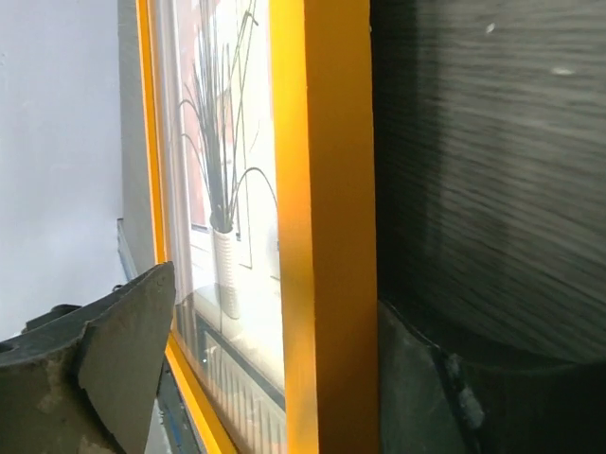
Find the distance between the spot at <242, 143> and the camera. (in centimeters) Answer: 19.3 centimeters
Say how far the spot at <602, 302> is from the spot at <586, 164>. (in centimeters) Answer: 2.8 centimeters
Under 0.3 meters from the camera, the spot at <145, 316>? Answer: Yes
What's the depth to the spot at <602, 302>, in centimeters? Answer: 8.8 centimeters
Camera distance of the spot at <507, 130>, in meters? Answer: 0.101 meters
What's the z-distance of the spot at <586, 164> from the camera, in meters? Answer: 0.088 meters
